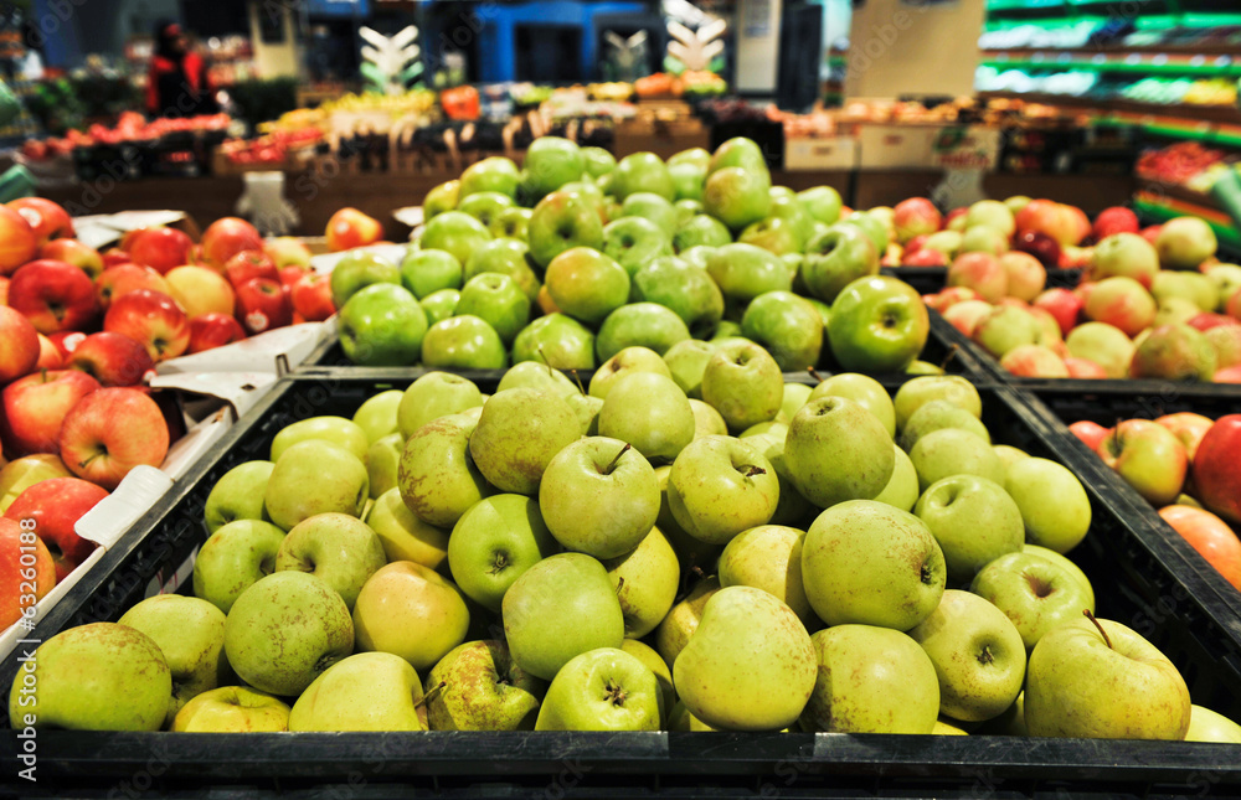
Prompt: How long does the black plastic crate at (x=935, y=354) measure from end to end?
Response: 0.586 meters, roughly.

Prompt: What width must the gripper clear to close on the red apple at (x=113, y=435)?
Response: I'd estimate 0.077 meters.

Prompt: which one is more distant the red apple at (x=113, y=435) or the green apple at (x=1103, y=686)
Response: The more distant is the red apple.

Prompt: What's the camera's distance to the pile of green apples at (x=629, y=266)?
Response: It's about 0.710 meters away.

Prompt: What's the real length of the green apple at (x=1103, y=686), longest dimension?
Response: close to 0.079 meters

